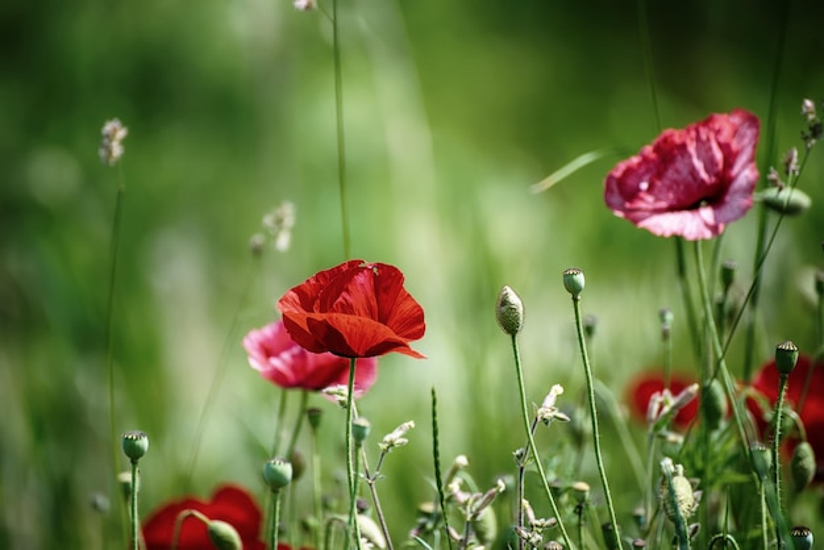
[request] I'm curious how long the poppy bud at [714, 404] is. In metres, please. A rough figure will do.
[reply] 0.02
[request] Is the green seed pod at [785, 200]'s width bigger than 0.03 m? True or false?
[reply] False.
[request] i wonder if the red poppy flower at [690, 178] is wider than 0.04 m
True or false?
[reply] True.
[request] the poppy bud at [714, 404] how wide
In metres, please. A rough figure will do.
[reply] 0.01
